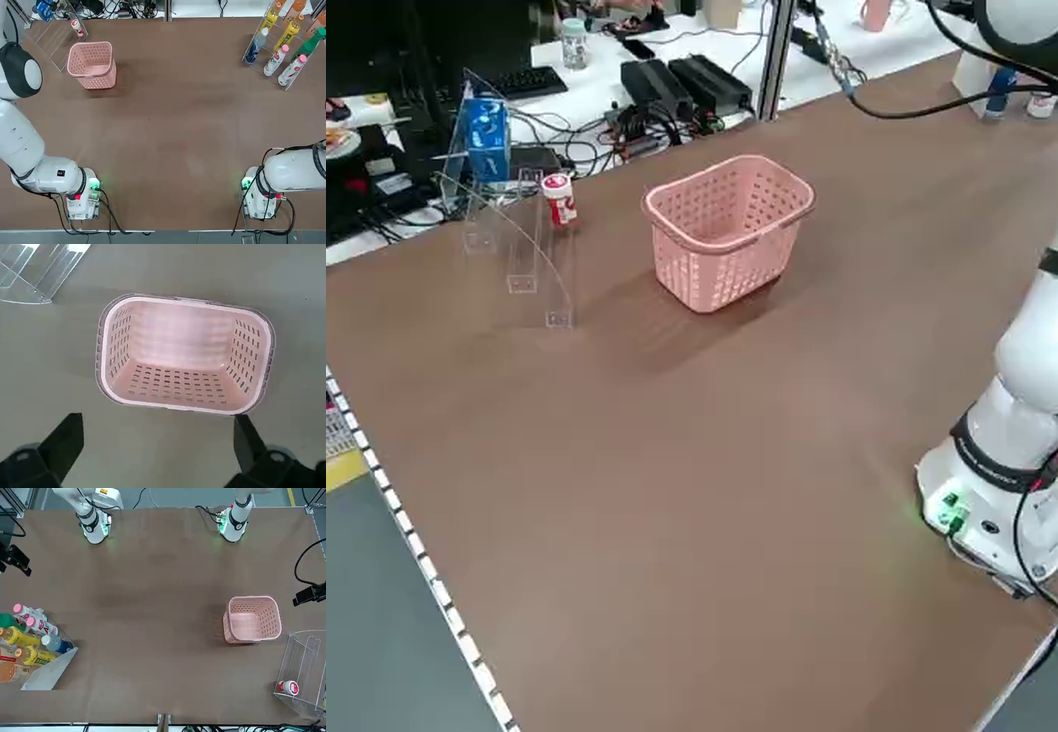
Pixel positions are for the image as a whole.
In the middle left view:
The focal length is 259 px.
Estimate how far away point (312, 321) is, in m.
0.607
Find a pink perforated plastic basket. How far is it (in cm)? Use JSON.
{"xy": [185, 359], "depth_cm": 61.6}
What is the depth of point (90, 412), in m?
0.649
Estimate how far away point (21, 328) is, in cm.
60.1
